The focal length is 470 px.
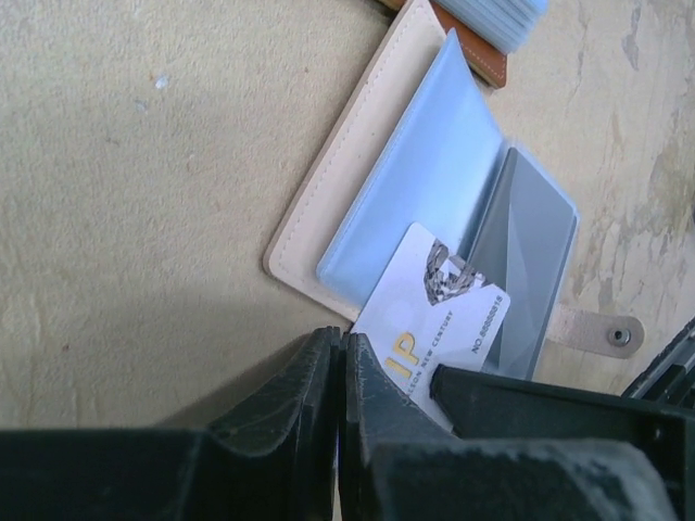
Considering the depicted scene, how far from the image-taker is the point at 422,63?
161mm

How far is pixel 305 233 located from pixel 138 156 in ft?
0.166

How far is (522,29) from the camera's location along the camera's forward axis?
7.37 inches

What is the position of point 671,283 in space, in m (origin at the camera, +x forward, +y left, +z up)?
(0.405, -0.290, -0.021)

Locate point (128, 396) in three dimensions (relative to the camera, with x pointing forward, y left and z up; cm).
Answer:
(11.5, 5.3, -3.3)

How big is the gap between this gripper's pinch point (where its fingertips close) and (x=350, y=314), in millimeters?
12

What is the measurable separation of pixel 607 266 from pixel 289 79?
26.0 cm

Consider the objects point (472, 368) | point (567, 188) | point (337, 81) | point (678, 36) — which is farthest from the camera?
point (678, 36)

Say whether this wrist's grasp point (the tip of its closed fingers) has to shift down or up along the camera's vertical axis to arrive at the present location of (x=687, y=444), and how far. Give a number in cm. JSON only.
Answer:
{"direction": "down", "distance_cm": 3.3}

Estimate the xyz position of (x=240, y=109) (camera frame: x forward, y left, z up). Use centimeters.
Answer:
(12.9, 2.9, 4.2)

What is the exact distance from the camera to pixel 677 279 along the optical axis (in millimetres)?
418

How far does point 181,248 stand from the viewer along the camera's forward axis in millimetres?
121

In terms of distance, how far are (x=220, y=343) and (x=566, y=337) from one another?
18.8 cm

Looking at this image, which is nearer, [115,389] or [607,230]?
[115,389]

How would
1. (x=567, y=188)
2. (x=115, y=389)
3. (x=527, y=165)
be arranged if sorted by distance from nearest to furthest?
1. (x=115, y=389)
2. (x=527, y=165)
3. (x=567, y=188)

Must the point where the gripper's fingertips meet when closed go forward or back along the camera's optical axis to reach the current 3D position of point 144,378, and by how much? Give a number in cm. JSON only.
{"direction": "back", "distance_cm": 3.1}

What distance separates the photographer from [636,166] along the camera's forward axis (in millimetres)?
329

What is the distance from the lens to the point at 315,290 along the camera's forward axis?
14.8cm

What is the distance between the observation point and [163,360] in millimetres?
120

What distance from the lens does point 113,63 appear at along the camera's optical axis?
0.108 metres

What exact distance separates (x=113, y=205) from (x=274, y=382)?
0.056 meters

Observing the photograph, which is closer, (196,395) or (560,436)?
(196,395)

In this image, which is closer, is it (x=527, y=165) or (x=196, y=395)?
(x=196, y=395)

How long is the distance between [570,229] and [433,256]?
0.092 m

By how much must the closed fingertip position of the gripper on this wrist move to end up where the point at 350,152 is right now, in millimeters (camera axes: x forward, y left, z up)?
(1, -3, 60)

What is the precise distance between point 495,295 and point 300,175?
93 millimetres

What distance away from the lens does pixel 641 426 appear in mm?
152
